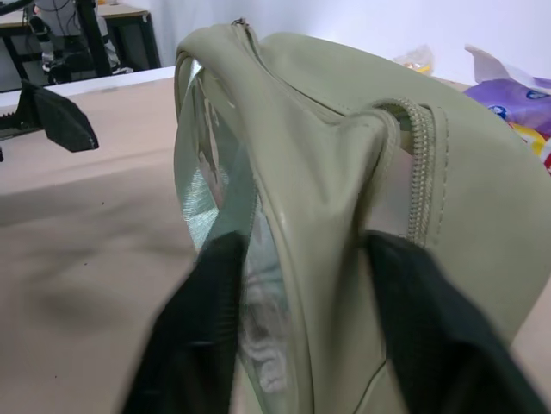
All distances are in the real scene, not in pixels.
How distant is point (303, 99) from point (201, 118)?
0.060 m

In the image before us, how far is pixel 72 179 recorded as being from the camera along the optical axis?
0.372 m

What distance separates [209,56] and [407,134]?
0.104 m

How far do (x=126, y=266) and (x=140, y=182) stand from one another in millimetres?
131

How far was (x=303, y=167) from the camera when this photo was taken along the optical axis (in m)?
0.089

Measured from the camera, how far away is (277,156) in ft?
0.297

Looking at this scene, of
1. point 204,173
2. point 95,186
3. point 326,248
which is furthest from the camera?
point 95,186

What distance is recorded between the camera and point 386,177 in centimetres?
9.3

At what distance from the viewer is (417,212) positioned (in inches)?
3.68

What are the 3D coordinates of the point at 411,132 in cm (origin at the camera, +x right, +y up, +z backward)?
(3.8, 2.0, -9.2)

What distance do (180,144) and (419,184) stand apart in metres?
0.163

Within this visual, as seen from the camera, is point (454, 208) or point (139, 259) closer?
point (454, 208)

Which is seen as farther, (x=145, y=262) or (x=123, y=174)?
(x=123, y=174)

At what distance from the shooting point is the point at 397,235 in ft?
0.302

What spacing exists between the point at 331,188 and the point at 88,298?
0.735ft

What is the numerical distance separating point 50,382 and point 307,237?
0.200m

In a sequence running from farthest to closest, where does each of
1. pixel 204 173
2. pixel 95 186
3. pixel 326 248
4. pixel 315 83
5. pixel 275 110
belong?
pixel 95 186 → pixel 204 173 → pixel 315 83 → pixel 275 110 → pixel 326 248

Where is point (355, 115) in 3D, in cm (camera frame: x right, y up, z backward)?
(2.5, 2.8, -10.4)

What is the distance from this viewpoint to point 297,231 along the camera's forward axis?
7.9 cm

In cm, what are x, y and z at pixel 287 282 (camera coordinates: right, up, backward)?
(0.4, -1.7, -7.7)

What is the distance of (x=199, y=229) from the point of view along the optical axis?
0.215m

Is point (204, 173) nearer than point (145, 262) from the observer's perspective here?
Yes

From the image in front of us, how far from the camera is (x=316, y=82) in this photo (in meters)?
0.156
